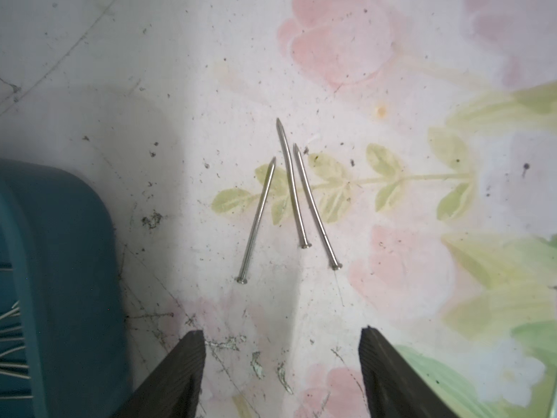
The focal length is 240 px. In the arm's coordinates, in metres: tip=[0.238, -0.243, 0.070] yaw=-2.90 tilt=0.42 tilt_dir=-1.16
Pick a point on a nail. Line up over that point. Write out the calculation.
Nail: pixel (335, 264)
Where the gripper would land: (289, 287)
Gap right in the image ≈ 0.029 m
Gap up in the image ≈ 0.016 m
Image right, in the arm's axes = (cos(yaw), sin(yaw)) = (cos(-2.90), sin(-2.90)) = (-0.971, -0.239)
Image up, in the arm's axes = (-sin(yaw), cos(yaw)) = (0.239, -0.971)
Move = gap right × image right + gap up × image up = 0.029 × (-0.971, -0.239) + 0.016 × (0.239, -0.971) = (-0.024, -0.022) m
New position = tip + move = (0.238, -0.243) + (-0.024, -0.022) = (0.214, -0.265) m
Length of the move = √((-0.024)² + (-0.022)²) = 0.033 m
Lined up before moving (within 0.02 m)? 0.033 ≥ 0.02, so no
